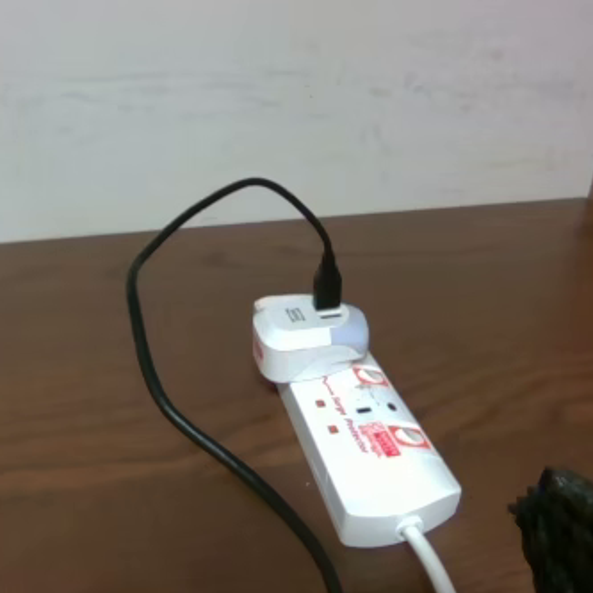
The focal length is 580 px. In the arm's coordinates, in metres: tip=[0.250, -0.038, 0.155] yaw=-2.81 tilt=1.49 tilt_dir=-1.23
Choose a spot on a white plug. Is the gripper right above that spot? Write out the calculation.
White plug: at (312, 339)
Spot straight below the gripper: below the picture
Gap right in the picture: about 0.044 m
Gap up in the picture: about 0.227 m
Picture right, in the arm's axes = (cos(yaw), sin(yaw)) = (cos(-2.81), sin(-2.81)) = (-0.946, -0.326)
Picture up, in the arm's axes = (-sin(yaw), cos(yaw)) = (0.326, -0.946)
Move = gap right * picture right + gap up * picture up = 0.044 * (-0.946, -0.326) + 0.227 * (0.326, -0.946) = (0.032, -0.229) m
Target = tip + move = (0.250, -0.038) + (0.032, -0.229) = (0.282, -0.267) m
Distance to move = sqrt(0.032^2 + (-0.229)^2) = 0.231 m
Lined up (within 0.02 m)? 0.231 >= 0.02, so no
